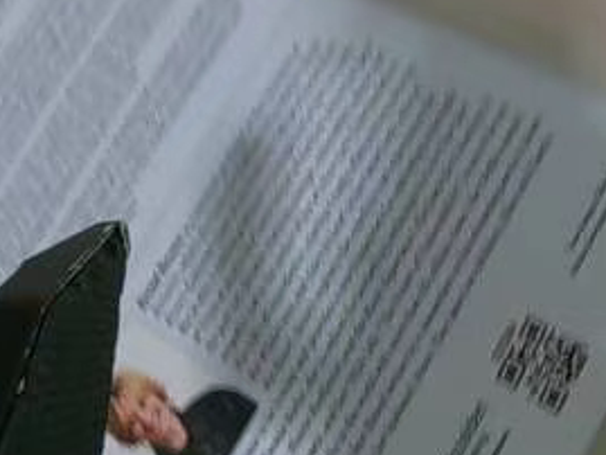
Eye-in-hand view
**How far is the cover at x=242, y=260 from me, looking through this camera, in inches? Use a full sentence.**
The cover at x=242, y=260 has a depth from the camera of 7.6 in.

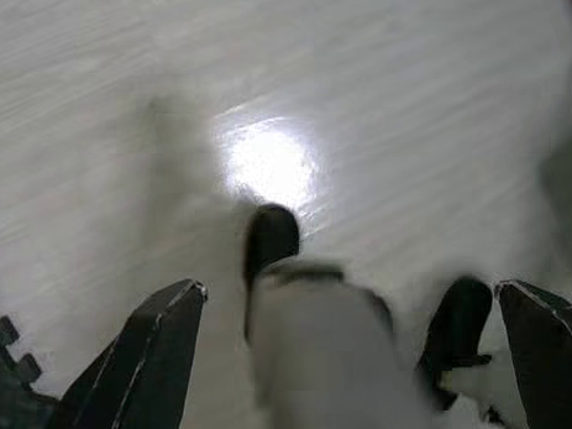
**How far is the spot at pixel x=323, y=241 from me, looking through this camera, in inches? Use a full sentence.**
The spot at pixel x=323, y=241 has a depth from the camera of 24.1 in.

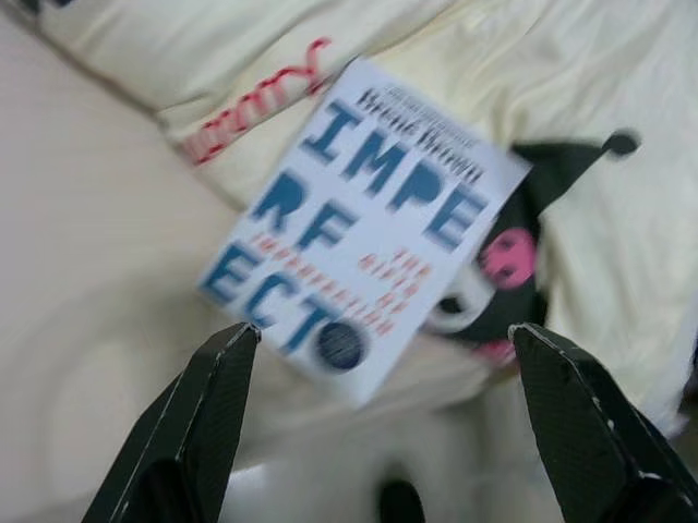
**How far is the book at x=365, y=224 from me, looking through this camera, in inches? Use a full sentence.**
The book at x=365, y=224 has a depth from the camera of 11.9 in.

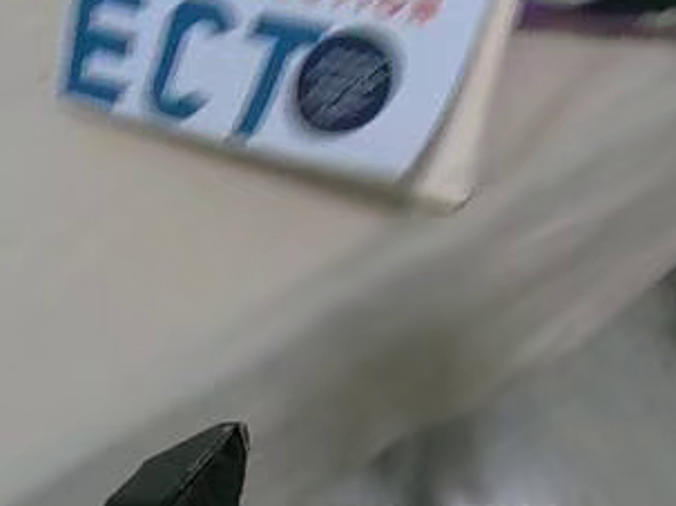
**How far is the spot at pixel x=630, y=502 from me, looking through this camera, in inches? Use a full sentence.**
The spot at pixel x=630, y=502 has a depth from the camera of 25.2 in.

